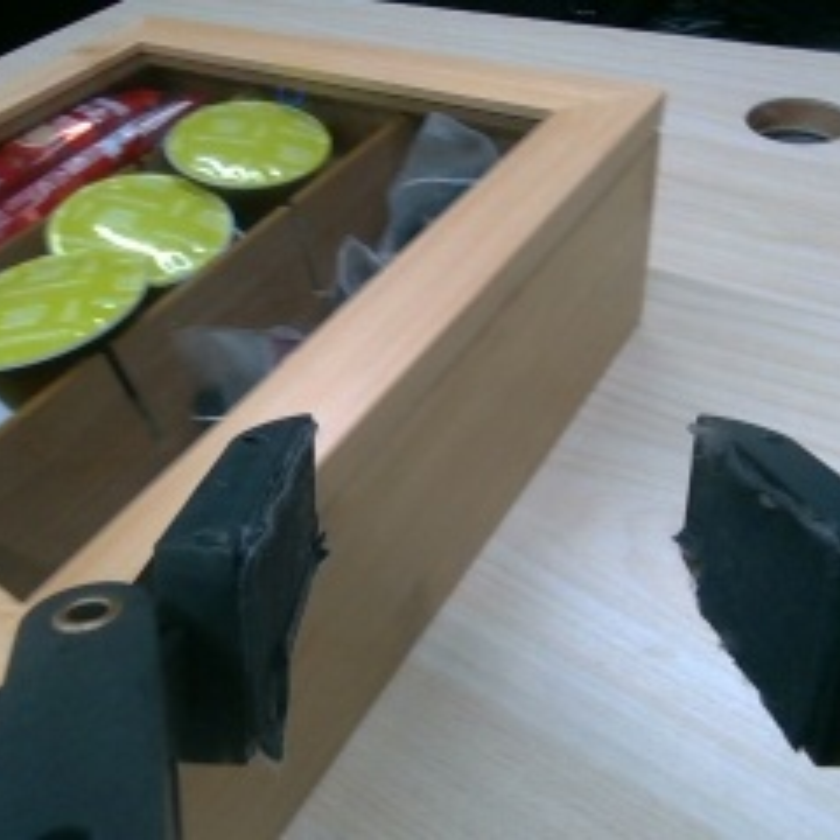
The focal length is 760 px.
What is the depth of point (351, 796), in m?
0.178
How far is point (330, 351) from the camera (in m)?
0.154
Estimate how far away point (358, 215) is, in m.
0.242
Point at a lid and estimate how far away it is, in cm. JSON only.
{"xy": [250, 145], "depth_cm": 25.0}
